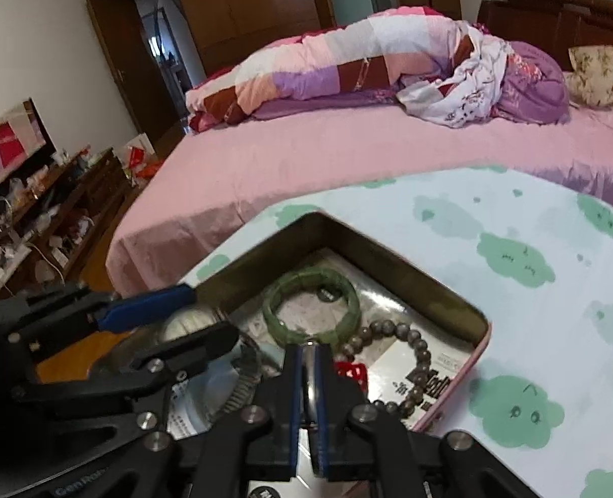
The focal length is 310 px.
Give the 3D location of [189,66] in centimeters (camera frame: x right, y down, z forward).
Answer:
(-162.5, -262.2, 359.6)

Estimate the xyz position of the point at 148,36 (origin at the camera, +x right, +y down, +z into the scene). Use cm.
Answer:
(-197.8, -276.8, 286.0)

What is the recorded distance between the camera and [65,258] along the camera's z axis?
136.2 cm

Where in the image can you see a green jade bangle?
(311,308)

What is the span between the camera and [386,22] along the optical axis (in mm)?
746

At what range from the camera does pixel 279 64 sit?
93.1cm

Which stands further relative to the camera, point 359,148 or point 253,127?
point 253,127

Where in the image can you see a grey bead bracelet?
(408, 336)

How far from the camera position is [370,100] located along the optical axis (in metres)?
0.924

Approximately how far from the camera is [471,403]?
0.142 meters

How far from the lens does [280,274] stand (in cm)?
23.3

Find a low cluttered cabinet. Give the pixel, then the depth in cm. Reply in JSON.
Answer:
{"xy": [46, 214], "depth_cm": 125.9}

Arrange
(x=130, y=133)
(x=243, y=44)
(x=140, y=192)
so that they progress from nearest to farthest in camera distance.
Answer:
(x=140, y=192) < (x=243, y=44) < (x=130, y=133)

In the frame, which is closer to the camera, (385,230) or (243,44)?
(385,230)

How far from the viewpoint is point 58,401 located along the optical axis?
0.238 ft

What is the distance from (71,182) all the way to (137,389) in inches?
82.84

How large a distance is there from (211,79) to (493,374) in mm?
1346

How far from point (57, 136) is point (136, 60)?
5.384 feet

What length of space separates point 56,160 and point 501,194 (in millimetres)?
2122

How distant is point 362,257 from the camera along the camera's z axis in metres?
0.210
